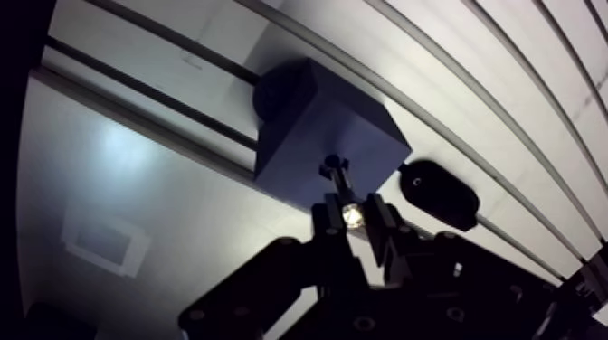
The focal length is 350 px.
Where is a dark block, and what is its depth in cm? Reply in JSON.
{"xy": [326, 120], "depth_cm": 19.9}
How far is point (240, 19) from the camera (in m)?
0.227
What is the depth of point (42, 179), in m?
0.283
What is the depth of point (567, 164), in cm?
30.9
